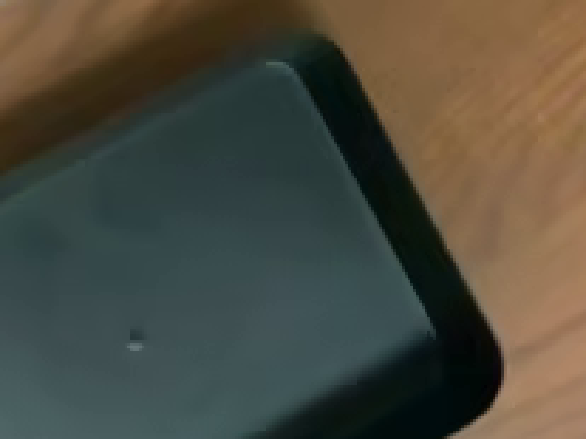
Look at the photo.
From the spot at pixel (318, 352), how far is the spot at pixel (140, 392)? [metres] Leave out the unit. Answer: 0.083
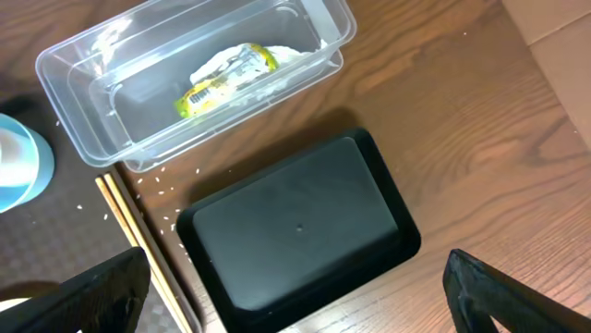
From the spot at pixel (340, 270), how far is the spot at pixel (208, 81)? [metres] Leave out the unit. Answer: 0.304
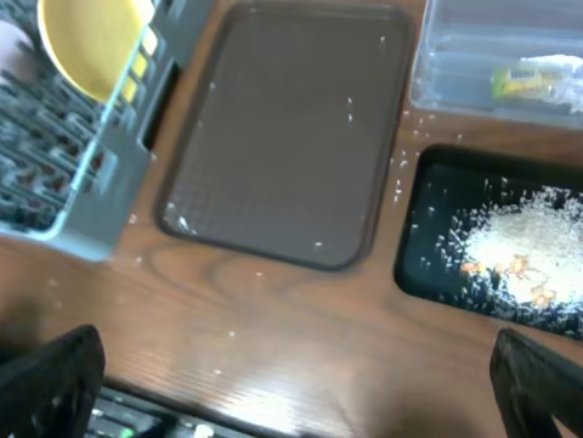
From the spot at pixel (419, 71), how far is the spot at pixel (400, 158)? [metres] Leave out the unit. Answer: 0.130
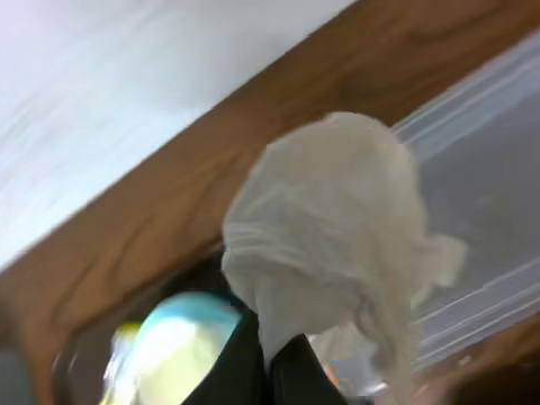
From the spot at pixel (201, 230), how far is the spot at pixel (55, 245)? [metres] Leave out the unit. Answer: 0.206
